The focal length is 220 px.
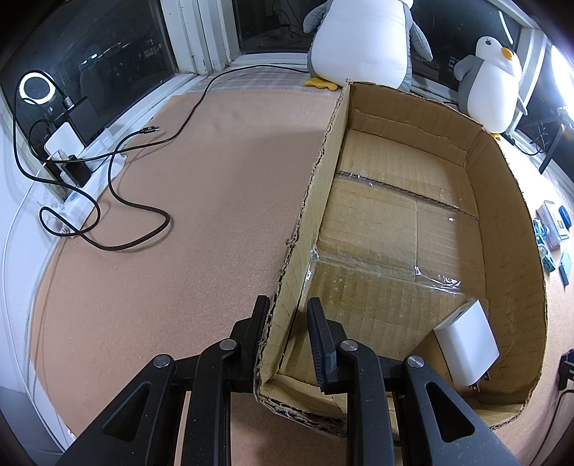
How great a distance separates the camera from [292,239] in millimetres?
89

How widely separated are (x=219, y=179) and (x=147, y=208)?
80 millimetres

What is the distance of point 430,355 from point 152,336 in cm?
19.5

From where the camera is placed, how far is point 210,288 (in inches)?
5.78

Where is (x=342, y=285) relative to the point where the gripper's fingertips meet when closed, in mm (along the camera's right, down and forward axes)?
(35, -8, 7)

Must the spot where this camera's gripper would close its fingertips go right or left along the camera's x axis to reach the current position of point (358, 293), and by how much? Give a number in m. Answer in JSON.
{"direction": "right", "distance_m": 0.046}

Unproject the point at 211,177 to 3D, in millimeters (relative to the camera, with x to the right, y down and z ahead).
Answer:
(-74, -65, 199)

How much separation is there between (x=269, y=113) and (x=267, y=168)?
0.114 m

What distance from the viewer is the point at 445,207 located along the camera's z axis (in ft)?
0.540

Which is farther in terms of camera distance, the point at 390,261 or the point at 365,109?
the point at 365,109

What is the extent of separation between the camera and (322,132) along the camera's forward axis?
0.736 ft

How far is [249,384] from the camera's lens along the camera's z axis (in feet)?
0.215

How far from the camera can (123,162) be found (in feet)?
0.748

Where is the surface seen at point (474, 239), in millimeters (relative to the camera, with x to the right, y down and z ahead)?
(170, -4, 148)

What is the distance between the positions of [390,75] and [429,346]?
1.189ft

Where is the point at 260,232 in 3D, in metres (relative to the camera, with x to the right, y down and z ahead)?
(-0.021, -0.009, 0.166)

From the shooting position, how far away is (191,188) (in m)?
0.194

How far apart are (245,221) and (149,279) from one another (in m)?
0.093

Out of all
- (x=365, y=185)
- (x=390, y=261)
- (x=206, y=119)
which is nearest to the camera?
(x=390, y=261)

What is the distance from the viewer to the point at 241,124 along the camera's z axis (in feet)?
0.794

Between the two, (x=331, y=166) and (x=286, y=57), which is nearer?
(x=331, y=166)

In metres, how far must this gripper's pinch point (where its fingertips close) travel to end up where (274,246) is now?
0.046

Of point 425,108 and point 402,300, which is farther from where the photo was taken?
point 425,108

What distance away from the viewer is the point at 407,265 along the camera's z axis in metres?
0.143

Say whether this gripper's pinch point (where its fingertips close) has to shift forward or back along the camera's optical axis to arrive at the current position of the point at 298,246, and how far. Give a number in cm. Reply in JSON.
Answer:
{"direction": "back", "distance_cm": 3.3}

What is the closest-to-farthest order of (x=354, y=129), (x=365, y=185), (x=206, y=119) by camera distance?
(x=365, y=185), (x=354, y=129), (x=206, y=119)

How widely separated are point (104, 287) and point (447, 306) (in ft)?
0.936
